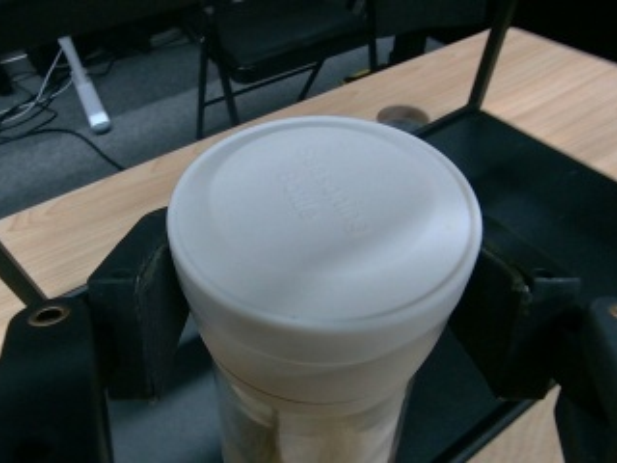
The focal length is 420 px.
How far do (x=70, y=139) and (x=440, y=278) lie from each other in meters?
2.025

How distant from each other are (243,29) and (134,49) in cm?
139.3

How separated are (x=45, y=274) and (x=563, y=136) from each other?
1.531 ft

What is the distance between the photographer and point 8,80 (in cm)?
200.2

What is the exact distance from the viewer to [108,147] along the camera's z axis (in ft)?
5.521

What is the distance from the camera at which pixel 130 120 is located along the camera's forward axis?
1830mm

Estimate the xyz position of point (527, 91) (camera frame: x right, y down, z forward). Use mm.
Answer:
(232, -149, 461)

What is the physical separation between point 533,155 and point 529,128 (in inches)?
2.52

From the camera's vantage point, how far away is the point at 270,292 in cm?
6.3

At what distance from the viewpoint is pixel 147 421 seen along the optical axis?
0.713 feet

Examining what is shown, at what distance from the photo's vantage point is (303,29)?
3.753 feet

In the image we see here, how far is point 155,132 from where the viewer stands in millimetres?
1757

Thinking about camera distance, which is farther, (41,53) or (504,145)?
(41,53)

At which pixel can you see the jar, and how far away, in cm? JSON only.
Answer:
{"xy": [324, 290], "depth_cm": 6.4}

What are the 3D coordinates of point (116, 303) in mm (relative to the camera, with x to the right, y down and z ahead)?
(-33, 12, 69)

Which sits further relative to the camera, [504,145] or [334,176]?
[504,145]

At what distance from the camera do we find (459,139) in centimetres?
38.3

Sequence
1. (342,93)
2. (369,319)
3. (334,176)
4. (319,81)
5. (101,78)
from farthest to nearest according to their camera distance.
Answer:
(101,78), (319,81), (342,93), (334,176), (369,319)
